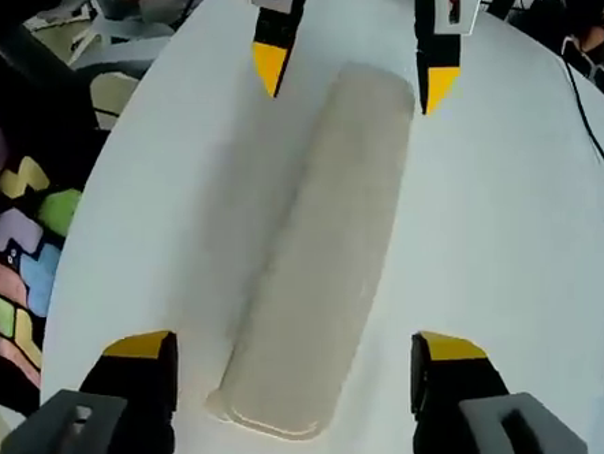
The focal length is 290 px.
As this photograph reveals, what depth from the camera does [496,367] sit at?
0.152 meters

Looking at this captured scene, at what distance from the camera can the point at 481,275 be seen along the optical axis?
0.564ft

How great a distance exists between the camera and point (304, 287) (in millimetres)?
139

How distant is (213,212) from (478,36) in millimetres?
404

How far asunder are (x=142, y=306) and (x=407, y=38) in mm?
341

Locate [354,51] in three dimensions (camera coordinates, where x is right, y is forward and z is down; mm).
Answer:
(50, 229, -162)

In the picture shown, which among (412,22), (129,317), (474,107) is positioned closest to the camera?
(129,317)

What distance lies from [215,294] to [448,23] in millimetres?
195

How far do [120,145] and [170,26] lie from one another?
40.9cm

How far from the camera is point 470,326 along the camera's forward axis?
16.0 cm

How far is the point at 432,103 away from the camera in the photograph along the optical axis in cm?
15.2

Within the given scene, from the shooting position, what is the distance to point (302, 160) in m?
0.187

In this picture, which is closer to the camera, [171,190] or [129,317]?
[129,317]

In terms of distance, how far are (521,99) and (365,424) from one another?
359mm

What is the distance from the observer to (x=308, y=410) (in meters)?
0.118

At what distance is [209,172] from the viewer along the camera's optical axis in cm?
17.9

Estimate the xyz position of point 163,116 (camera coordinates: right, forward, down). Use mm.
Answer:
(-106, 190, -83)

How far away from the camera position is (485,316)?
16.3 cm

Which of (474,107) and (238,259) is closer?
(238,259)

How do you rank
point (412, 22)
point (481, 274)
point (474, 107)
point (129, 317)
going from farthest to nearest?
point (412, 22), point (474, 107), point (481, 274), point (129, 317)

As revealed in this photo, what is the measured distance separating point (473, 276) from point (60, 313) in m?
0.283

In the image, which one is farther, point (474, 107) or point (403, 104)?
point (474, 107)

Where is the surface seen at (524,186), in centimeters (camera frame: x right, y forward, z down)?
(19.9, 20.0, -3.2)
